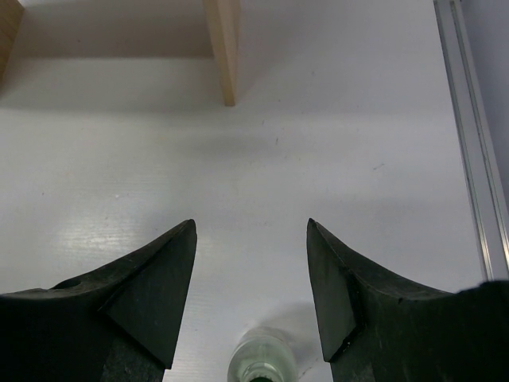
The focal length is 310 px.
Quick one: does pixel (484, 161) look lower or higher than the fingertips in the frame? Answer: higher
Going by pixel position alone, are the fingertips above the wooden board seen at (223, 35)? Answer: no
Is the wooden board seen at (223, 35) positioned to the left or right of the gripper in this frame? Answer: left
